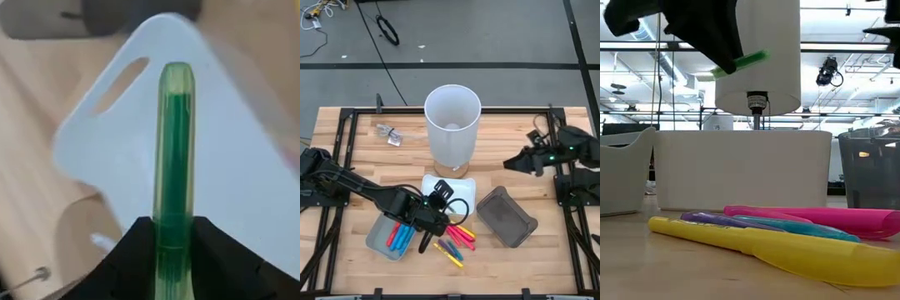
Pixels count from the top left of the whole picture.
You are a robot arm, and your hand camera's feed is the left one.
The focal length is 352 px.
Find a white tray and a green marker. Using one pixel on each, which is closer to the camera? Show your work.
White tray: at (248, 194), depth ~ 24.9 cm
Green marker: at (175, 163), depth ~ 9.7 cm
Comparison: 9.7 < 24.9
Closer to the camera: green marker
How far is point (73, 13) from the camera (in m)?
0.315
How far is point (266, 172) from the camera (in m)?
0.236
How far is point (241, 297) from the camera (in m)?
0.064
